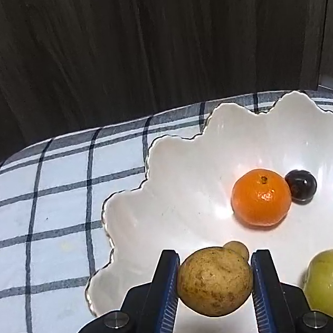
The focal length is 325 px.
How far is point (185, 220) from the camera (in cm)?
24.9
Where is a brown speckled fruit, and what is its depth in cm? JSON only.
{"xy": [214, 281], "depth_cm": 10.2}
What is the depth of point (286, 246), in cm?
24.3
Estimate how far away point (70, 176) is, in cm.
31.3
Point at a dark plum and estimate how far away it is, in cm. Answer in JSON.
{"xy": [301, 185], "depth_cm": 25.7}
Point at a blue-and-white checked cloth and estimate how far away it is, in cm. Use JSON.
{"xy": [8, 256], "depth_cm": 24.8}
